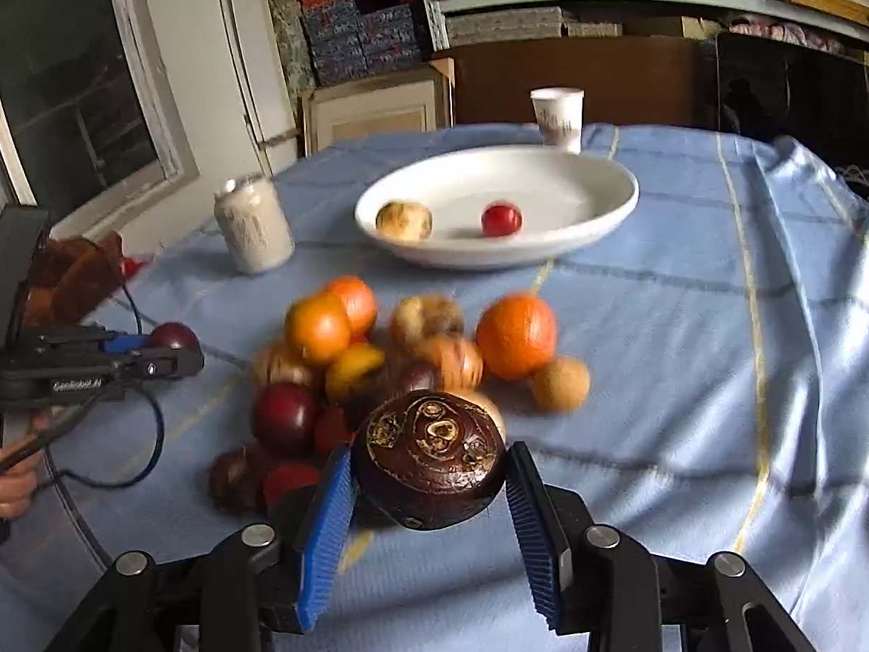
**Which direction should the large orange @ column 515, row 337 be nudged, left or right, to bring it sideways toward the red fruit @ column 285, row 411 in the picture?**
left

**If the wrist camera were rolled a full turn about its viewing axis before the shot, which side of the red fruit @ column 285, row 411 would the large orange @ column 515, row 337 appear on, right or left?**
right

